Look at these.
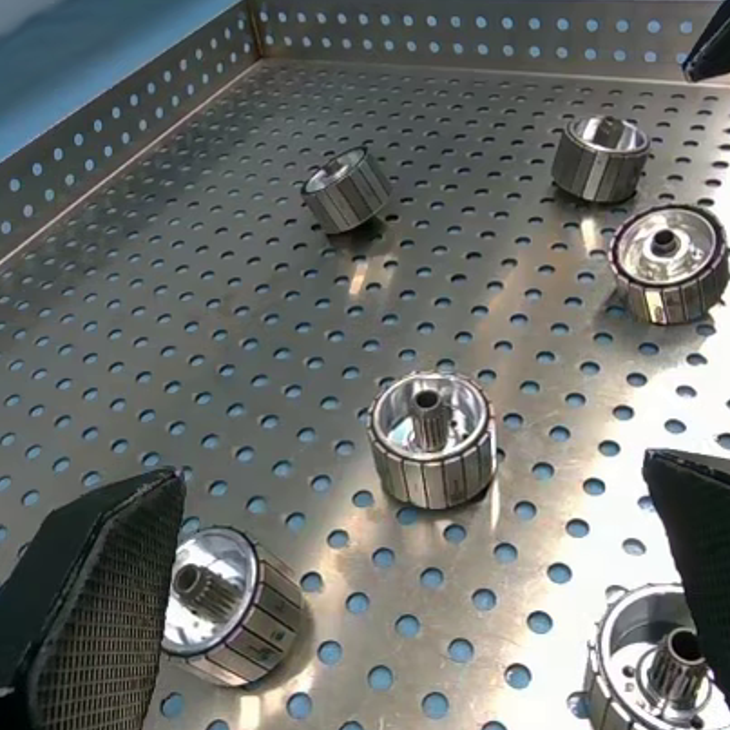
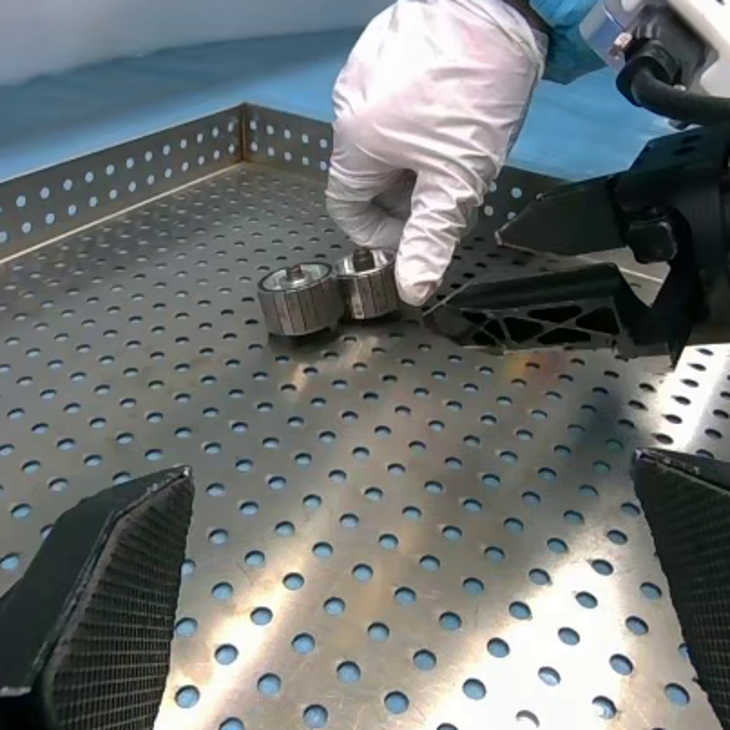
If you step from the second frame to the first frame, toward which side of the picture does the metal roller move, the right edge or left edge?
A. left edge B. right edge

B

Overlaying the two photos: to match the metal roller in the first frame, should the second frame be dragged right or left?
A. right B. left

A

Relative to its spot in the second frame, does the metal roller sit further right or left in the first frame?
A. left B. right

B

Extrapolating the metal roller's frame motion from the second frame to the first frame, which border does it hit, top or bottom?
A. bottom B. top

B

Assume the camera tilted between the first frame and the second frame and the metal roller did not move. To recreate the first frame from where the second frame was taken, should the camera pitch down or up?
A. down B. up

A

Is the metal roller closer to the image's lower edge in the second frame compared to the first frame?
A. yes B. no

A

